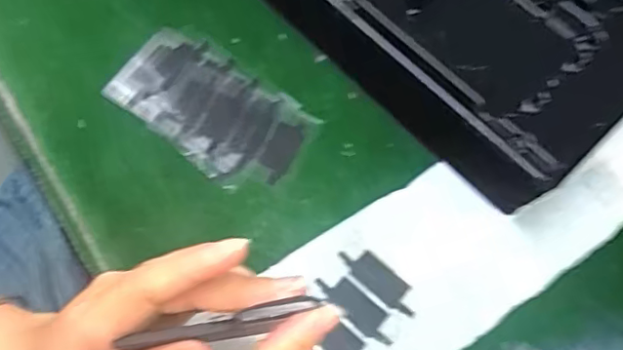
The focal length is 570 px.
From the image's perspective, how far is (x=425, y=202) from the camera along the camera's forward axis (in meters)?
0.358

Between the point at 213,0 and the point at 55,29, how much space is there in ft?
0.361

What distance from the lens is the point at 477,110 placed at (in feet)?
1.070

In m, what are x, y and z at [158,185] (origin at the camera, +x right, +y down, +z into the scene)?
(-0.092, 0.006, 0.330)

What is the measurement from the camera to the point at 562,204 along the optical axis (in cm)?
37.6

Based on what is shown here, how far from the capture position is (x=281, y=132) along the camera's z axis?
0.357 m

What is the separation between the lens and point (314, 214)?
34.4cm

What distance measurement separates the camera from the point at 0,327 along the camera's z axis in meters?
0.273

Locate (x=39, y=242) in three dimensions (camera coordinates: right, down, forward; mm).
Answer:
(-264, 65, 520)

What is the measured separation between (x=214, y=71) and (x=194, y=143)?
5.3 cm

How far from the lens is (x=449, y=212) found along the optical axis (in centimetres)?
35.9

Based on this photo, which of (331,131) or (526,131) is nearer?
(526,131)

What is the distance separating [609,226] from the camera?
1.231 ft

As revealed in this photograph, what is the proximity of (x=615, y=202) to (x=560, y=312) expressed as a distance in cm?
8.3

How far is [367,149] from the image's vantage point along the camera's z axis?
1.198 feet

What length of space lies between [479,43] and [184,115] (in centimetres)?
18.1

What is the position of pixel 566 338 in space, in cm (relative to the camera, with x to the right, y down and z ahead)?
(13.4, 8.9, 34.3)

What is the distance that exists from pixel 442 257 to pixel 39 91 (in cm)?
26.6
